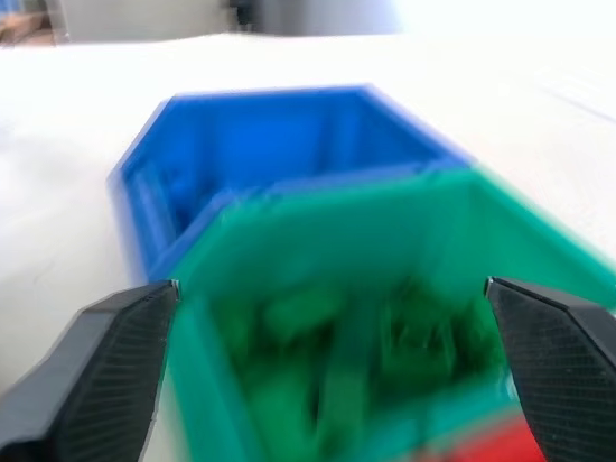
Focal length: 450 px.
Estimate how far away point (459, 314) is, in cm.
22.2
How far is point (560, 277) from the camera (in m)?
0.187
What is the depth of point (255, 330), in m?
0.193
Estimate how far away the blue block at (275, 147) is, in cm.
27.9
